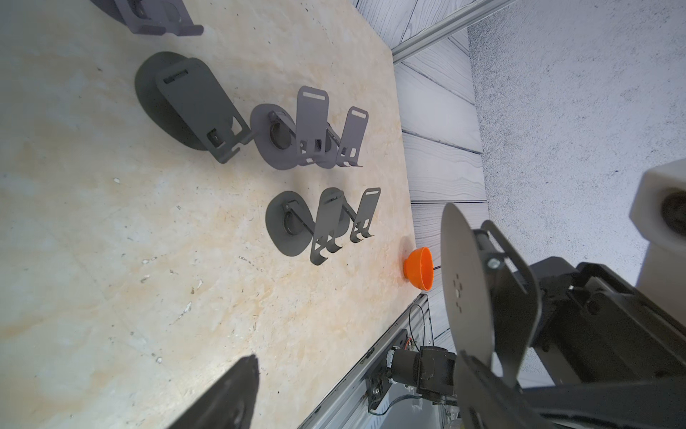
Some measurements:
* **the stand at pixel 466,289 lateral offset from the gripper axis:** 53 millimeters to the right.
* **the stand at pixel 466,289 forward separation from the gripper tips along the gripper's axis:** 24 millimeters.
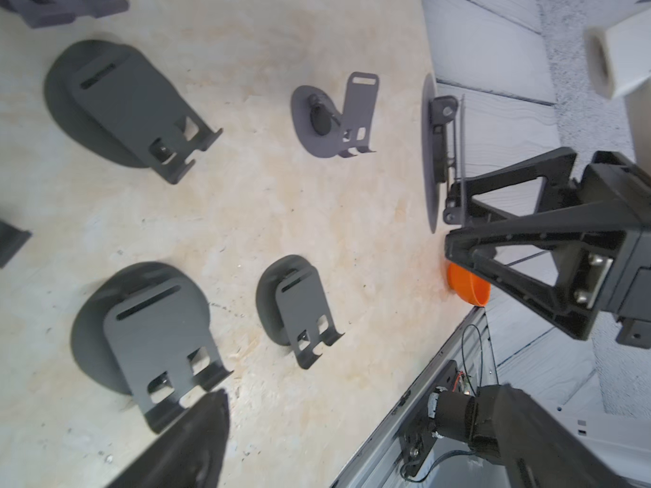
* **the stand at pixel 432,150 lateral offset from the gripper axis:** 43 millimeters to the right.
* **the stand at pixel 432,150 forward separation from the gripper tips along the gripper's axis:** 112 millimeters.
